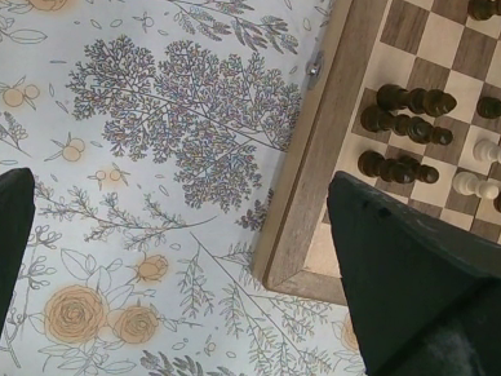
1. Moving forward 24cm, would the gripper's fingertips go farther than the board near [402, 29]?
yep
2. Can you tell me which way the gripper should slide sideways to line up with the board near [402, 29]?
right
